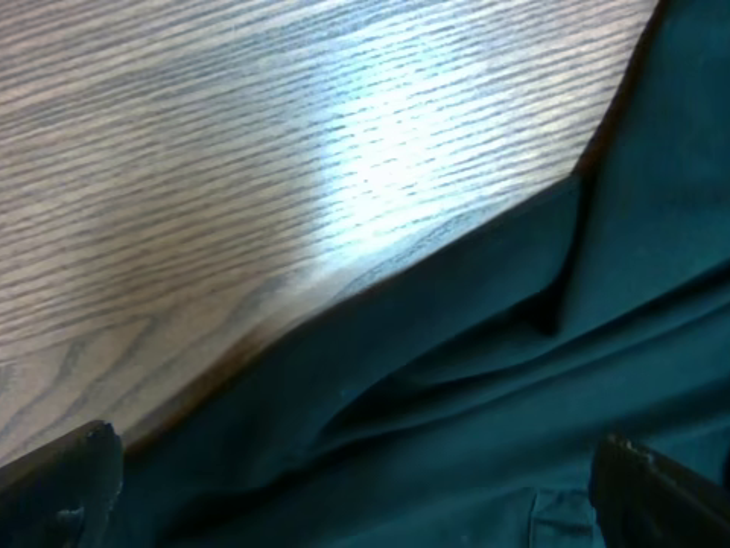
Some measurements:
<question>Estimate the distance from the camera to the spot at (233, 516).</question>
<answer>209 mm</answer>
<question>I want to know how far the spot at (455, 337) is from the camera.</question>
<answer>197 mm</answer>
<question>Checking: how far is the spot at (233, 516) from the spot at (192, 512)?</question>
<answer>17 mm</answer>
<question>how far away is the spot at (192, 512) from the camera in this shot</question>
<answer>208 mm</answer>
<question>Guess how far the spot at (446, 493) is from the lens.</question>
<answer>216 mm</answer>
